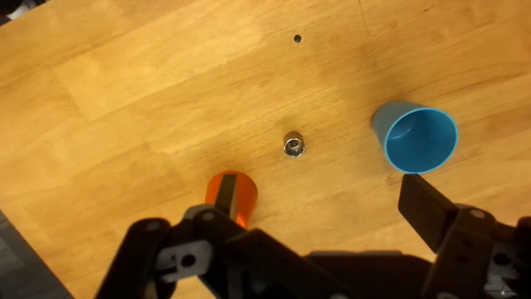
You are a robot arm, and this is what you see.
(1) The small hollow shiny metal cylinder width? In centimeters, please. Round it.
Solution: 3 centimetres
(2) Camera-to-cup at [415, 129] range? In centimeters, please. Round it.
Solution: 39 centimetres
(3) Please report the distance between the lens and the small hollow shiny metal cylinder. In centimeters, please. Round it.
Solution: 41 centimetres
